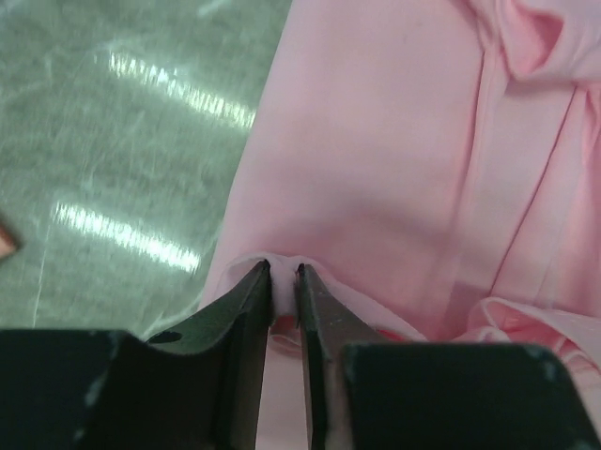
Query: Along the viewing direction, how far away is the spot at pixel <505, 23>?
Result: 0.168 metres.
Query: Distance, the spot at pixel <409, 289> to the spot at pixel <593, 308>?
Result: 0.105 metres.
Query: need distance the spot at pixel <505, 23> to the spot at pixel <23, 31>
Result: 0.214 metres.
Query: What's the 3D distance the spot at pixel <28, 191> to the spot at pixel <530, 300>?
Result: 0.256 metres.
Query: what is distance of the spot at pixel <295, 288> to the camera
Result: 0.143 metres.
